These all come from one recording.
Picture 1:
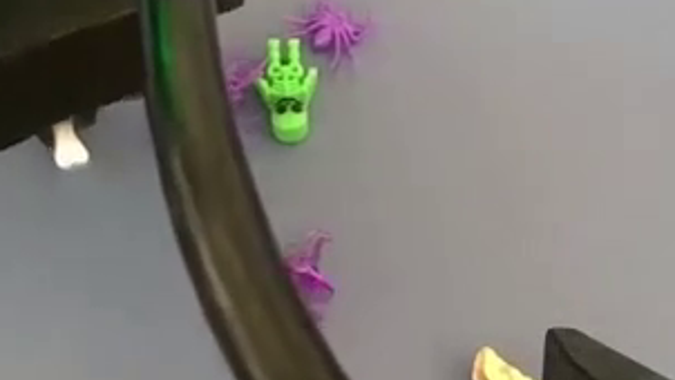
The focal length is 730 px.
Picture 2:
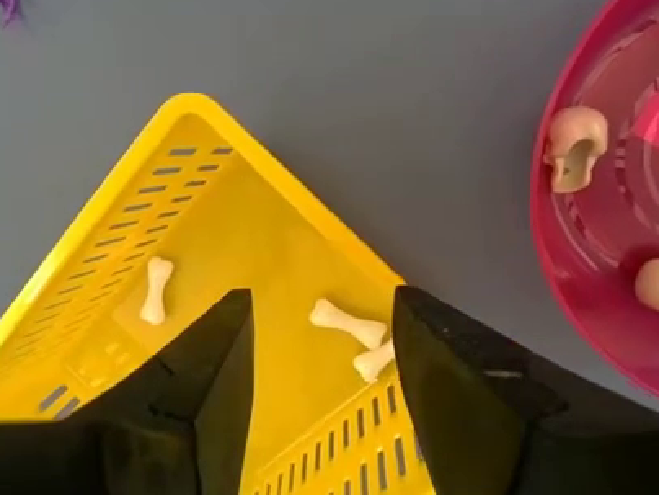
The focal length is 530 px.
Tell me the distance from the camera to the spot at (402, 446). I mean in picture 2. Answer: 15.5 centimeters
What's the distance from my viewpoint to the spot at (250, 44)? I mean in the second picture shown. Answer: 16.4 centimeters
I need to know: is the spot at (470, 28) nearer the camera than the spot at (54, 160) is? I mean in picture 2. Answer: yes
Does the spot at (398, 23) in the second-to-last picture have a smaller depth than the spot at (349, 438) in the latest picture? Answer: no
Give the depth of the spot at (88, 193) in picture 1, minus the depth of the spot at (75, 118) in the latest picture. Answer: 3.9 centimeters
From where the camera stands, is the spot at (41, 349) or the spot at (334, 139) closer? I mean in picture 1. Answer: the spot at (41, 349)
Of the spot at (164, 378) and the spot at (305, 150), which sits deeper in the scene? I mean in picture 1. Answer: the spot at (305, 150)
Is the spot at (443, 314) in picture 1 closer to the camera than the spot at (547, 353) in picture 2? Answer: no
